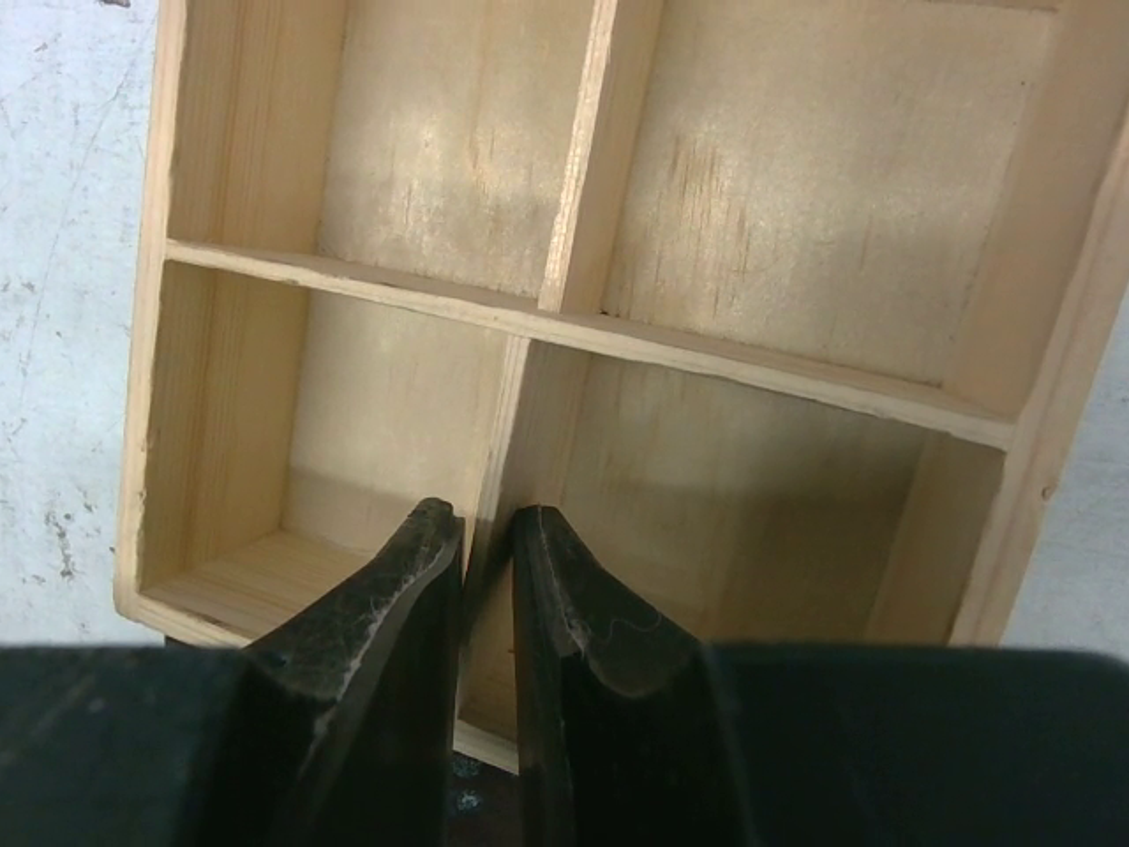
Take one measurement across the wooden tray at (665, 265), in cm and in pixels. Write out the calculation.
True size ≈ 16.0 cm
Edge pixels: (134, 322), (1112, 322)
Apparent size = 1112 − 134 = 978 px
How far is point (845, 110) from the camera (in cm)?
15.2
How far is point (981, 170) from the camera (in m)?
0.145
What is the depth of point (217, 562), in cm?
17.9
